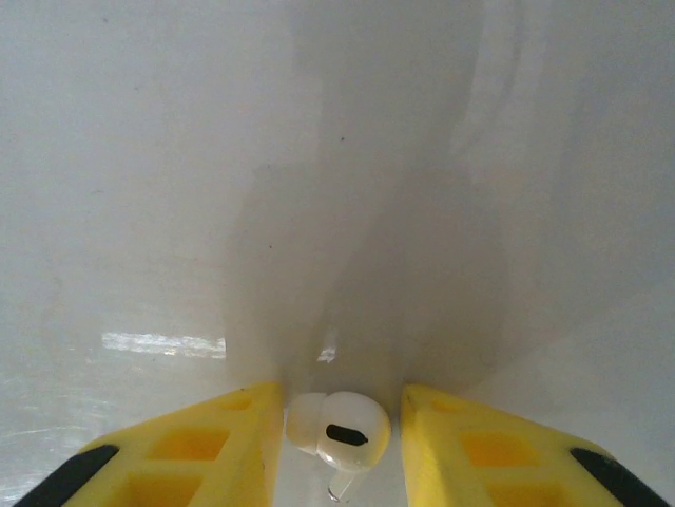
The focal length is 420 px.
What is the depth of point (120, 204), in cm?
7.8
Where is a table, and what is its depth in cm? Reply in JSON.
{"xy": [338, 160], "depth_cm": 7.1}
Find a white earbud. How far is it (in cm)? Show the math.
Location: (338, 428)
Opposite edges: (314, 393), (369, 470)
Span in the image = √((369 − 314)² + (470 − 393)²) = 95 px
True span ≈ 1.9 cm
Distance from the camera = focal length × true span / span in the image = 420 × 1.9 / 95 = 8.4 cm
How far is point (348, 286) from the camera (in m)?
0.081
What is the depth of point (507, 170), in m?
0.069
